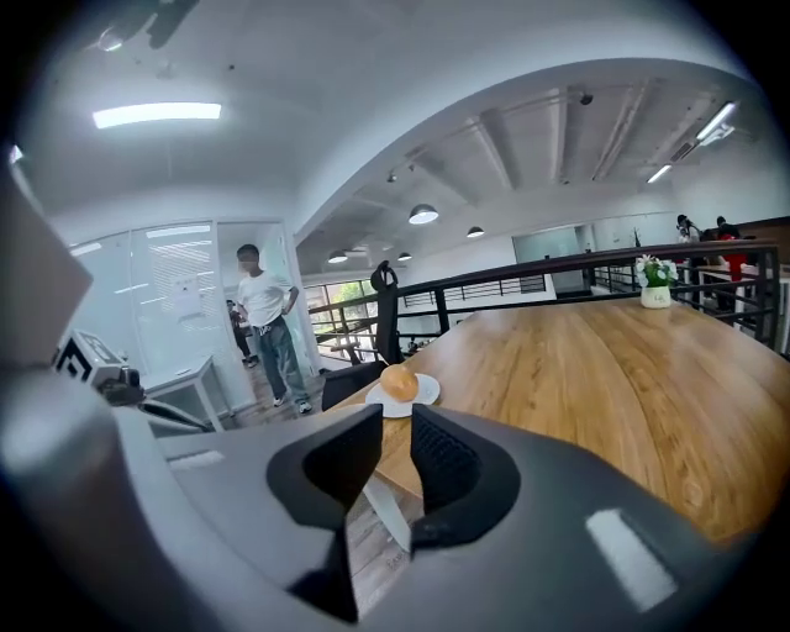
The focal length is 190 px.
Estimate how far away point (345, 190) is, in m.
1.75
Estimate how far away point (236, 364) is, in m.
1.81
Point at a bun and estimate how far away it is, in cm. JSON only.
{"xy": [398, 383], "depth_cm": 33.9}
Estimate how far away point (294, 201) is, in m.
2.46
